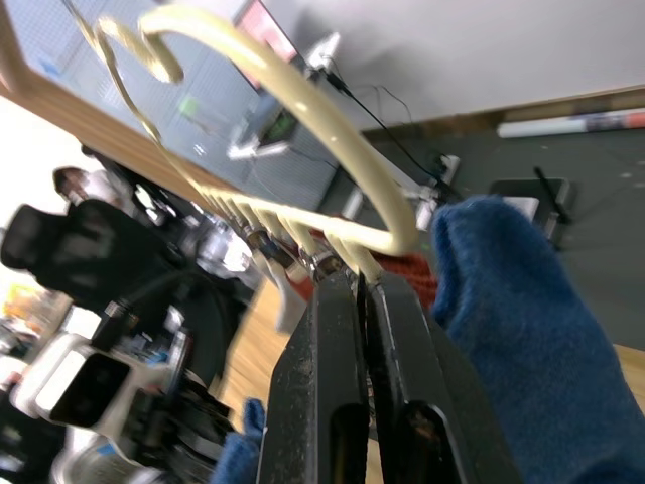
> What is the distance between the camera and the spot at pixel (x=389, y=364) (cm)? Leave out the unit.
6.7
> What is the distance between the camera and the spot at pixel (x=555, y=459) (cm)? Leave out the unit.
11.4
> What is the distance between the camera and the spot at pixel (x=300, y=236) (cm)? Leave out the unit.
11.8
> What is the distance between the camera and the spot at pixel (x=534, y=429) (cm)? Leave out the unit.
11.4
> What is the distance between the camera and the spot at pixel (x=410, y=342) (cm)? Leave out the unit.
6.9
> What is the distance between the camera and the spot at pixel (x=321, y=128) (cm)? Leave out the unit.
7.0
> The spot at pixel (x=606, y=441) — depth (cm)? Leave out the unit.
11.6
